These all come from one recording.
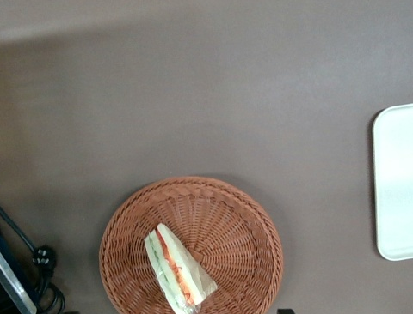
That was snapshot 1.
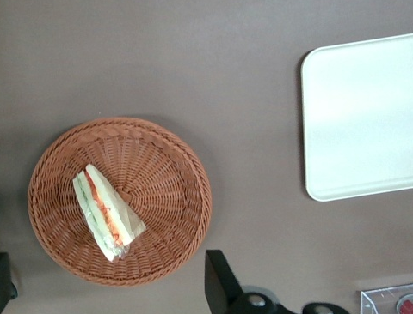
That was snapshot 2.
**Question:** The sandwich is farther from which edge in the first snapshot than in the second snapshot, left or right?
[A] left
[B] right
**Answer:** [A] left

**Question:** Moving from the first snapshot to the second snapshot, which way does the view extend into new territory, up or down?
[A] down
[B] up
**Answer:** [A] down

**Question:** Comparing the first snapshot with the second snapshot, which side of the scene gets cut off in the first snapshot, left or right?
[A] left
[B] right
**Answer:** [B] right

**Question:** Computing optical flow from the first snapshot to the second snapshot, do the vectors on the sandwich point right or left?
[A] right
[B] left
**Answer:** [B] left

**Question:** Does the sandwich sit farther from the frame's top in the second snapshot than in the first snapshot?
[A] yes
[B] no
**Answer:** [B] no

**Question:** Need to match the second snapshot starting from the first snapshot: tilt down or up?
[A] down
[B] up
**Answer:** [A] down

